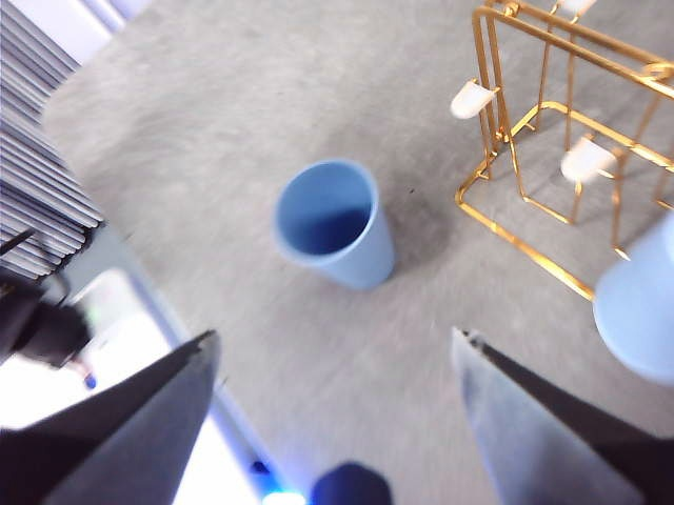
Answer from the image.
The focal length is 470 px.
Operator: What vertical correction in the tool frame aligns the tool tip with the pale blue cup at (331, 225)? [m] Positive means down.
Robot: 0.059
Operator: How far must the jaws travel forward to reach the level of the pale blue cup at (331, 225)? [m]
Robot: 0.286
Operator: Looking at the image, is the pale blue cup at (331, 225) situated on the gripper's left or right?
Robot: left
